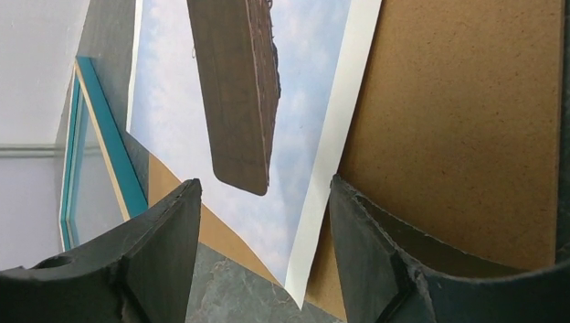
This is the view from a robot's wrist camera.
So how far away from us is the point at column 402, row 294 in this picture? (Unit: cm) 7.2 cm.
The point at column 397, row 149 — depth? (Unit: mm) 139 mm.
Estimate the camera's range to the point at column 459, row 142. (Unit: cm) 12.1 cm.
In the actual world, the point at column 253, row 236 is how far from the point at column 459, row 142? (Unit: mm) 122 mm.
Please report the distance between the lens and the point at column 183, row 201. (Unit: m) 0.115 m.
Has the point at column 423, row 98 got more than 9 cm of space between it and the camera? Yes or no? Yes.
